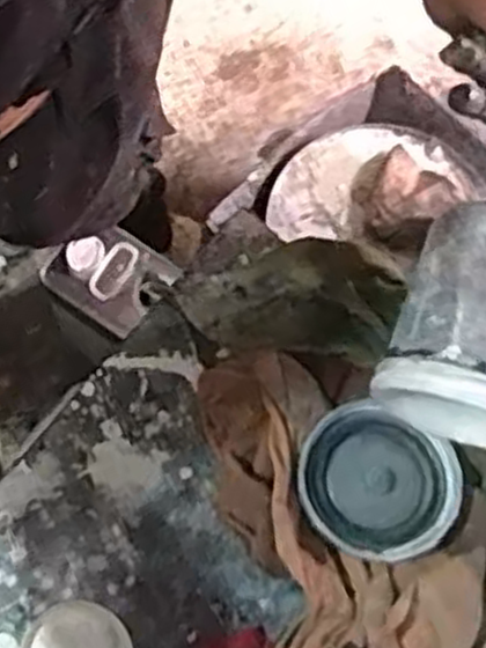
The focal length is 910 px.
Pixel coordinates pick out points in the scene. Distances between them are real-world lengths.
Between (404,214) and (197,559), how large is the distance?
0.56 meters

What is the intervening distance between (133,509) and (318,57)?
1036 mm

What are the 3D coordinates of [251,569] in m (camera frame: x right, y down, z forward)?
(0.005, 0.161, 0.600)

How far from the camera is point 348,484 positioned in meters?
0.58

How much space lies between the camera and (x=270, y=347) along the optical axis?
601mm

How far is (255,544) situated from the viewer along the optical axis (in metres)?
0.56

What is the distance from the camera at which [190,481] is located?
60.7cm

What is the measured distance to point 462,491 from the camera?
0.58 meters

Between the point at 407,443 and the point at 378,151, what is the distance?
55.5cm

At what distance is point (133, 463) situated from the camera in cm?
60.3

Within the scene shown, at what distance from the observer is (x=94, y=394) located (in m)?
0.61

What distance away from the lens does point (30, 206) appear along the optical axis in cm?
59.7

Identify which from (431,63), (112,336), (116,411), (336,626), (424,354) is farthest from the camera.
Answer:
(431,63)

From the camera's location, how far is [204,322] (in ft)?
1.99

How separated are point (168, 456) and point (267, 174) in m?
0.51

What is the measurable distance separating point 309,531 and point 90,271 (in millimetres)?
525

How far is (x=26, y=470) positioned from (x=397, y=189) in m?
0.61

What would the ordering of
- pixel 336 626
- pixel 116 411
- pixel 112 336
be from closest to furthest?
pixel 336 626 < pixel 116 411 < pixel 112 336

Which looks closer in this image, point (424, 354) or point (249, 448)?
point (424, 354)

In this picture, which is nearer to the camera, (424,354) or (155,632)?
(424,354)

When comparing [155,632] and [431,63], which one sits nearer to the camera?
[155,632]

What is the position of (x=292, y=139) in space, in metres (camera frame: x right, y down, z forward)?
(0.056, -0.214, 1.055)

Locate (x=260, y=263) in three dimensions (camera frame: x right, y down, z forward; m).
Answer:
(0.012, -0.042, 0.635)
